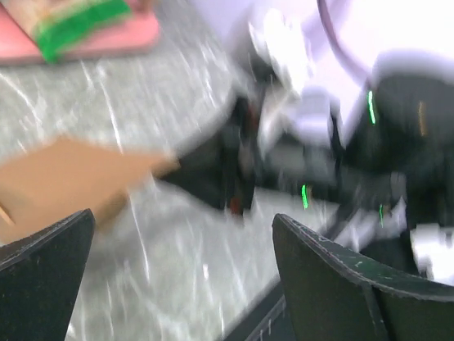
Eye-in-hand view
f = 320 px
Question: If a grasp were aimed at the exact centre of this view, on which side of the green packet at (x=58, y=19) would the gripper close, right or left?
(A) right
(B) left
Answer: (A)

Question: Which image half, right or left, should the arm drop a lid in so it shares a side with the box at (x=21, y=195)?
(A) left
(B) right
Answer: (A)

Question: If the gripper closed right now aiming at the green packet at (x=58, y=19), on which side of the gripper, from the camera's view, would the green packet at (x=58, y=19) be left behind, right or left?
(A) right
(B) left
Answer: (B)

